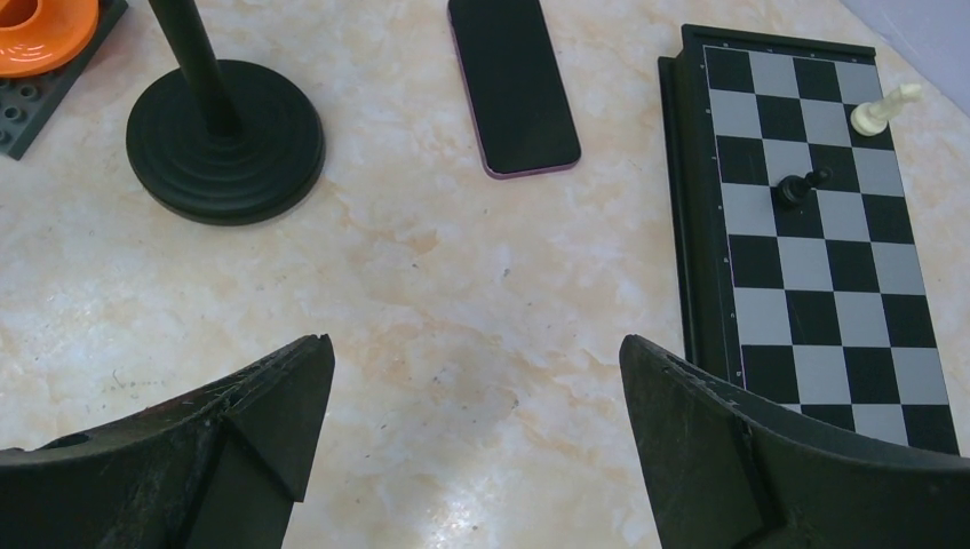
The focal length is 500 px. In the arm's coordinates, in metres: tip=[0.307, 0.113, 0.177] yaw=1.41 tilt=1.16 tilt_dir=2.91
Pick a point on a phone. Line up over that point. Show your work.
Phone: pixel (503, 45)
Going straight down, the gripper lands at: (432, 385)
Offset right in the picture ~ 0.043 m
Offset up in the picture ~ 0.244 m
Picture right, in the arm's axes = (cos(yaw), sin(yaw)) = (cos(1.41), sin(1.41)) = (0.160, 0.987)
Picture up, in the arm's axes = (-sin(yaw), cos(yaw)) = (-0.987, 0.160)
Move = offset right * picture right + offset up * picture up = 0.043 * (0.160, 0.987) + 0.244 * (-0.987, 0.160) = (-0.234, 0.081) m
New position = tip + move = (0.307, 0.113) + (-0.234, 0.081) = (0.073, 0.194) m
Length of the move = sqrt((-0.234)**2 + 0.081**2) = 0.248 m
Lined up before the move (within 0.02 m)? 0.248 >= 0.02, so no
